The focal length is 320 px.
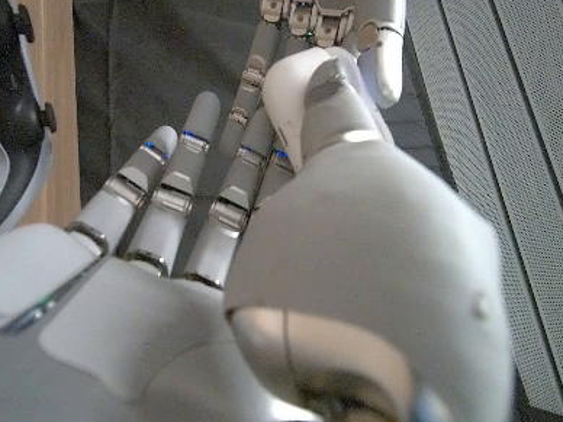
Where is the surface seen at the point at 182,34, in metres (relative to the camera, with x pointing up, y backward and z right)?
(0.343, -0.643, -0.210)

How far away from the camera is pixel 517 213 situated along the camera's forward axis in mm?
1426

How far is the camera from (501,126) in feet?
4.832

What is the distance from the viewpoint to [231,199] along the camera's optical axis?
13.2cm

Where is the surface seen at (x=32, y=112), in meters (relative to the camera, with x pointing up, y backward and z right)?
(0.055, -0.170, -0.149)

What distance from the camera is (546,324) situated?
1349 mm

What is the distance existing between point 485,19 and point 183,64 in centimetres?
144.4

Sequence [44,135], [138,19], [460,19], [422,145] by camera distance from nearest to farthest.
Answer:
[44,135], [138,19], [422,145], [460,19]

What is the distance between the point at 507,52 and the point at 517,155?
1.263 ft

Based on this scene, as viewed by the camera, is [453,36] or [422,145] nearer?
[422,145]

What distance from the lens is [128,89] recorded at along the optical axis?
0.565m

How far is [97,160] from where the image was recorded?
0.509 meters

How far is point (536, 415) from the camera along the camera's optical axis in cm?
137.4

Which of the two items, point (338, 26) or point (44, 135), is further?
point (338, 26)

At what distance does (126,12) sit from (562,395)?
1741 mm

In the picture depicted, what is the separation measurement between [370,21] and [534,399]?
1652 mm

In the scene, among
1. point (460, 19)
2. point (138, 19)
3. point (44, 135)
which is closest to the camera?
point (44, 135)

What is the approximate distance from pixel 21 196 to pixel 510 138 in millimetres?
1667

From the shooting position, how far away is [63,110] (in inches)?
16.18

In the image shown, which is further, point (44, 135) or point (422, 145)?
point (422, 145)

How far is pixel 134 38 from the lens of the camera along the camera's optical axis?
1.946 feet

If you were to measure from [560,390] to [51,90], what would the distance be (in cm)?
172.5

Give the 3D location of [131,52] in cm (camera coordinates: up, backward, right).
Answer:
(28.7, -58.4, -29.4)
